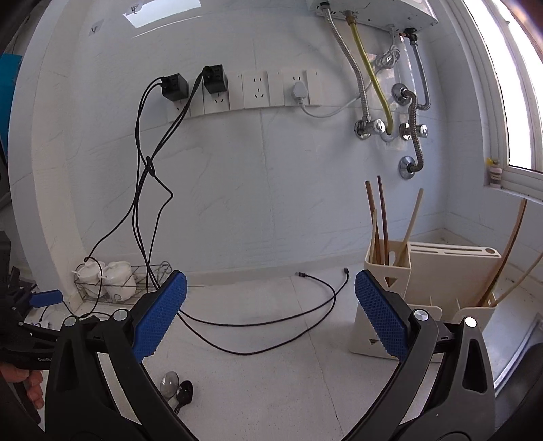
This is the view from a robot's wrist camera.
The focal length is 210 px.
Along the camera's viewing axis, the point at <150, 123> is 38.9 cm out.
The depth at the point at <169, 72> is 35.9 cm.
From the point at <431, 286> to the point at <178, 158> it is 52.0 cm.
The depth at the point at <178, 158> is 42.0 cm.
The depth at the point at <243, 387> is 21.7 cm.
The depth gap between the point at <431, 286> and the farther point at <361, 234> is 30.5 cm.
